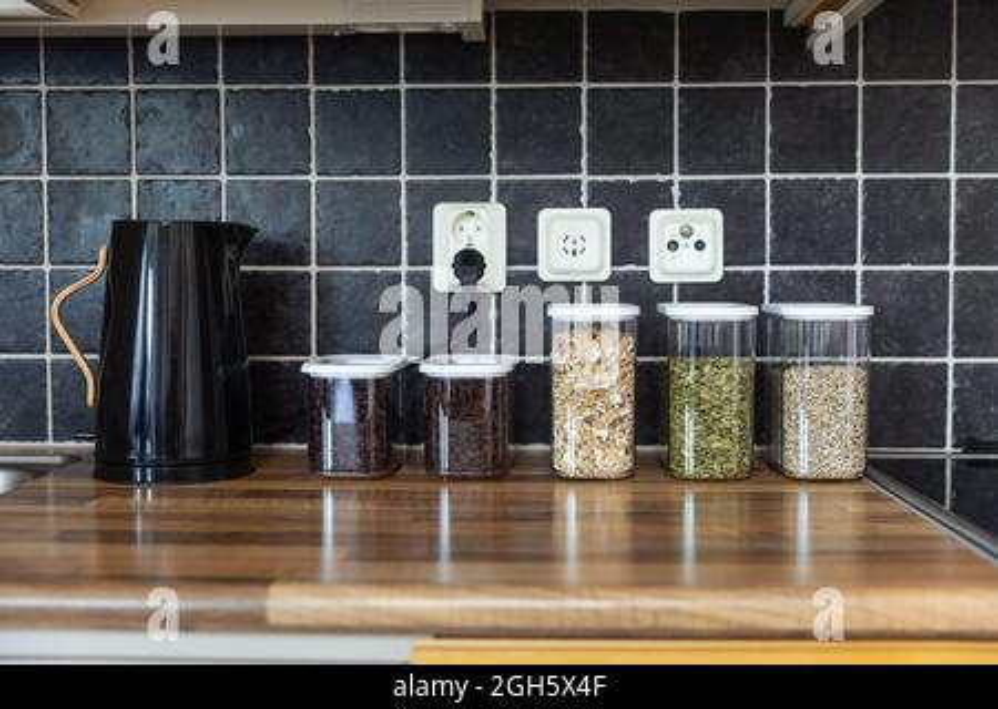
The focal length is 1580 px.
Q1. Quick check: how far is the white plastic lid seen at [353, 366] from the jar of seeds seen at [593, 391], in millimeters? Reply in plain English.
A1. The distance separating the white plastic lid seen at [353, 366] and the jar of seeds seen at [593, 391] is roughly 238mm.

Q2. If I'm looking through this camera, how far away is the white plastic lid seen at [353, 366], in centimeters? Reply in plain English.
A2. Seen from the camera, the white plastic lid seen at [353, 366] lies at a depth of 156.3cm.

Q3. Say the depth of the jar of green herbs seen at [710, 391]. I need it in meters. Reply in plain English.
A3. Seen from the camera, the jar of green herbs seen at [710, 391] lies at a depth of 1.564m.

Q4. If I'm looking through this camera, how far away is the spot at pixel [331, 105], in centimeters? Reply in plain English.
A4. Along the camera's viewing axis, the spot at pixel [331, 105] is 172.1cm out.

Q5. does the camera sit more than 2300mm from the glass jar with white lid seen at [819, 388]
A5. No

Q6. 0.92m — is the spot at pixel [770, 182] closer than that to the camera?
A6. No

